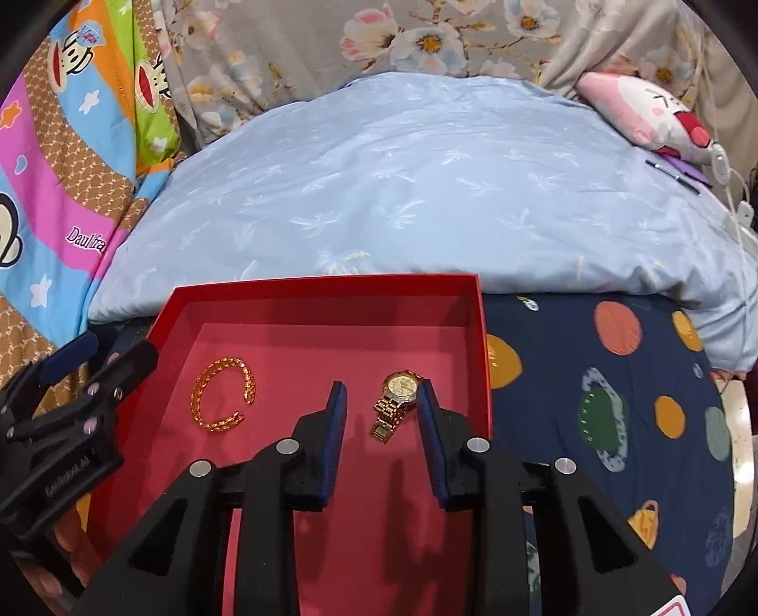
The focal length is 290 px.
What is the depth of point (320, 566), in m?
0.12
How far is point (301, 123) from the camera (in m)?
0.59
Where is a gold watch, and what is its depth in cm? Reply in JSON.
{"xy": [401, 385], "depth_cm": 17.1}
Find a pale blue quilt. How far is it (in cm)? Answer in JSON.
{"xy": [503, 180], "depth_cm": 27.1}
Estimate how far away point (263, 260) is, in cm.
23.6
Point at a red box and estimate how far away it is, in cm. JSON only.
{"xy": [383, 552], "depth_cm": 11.8}
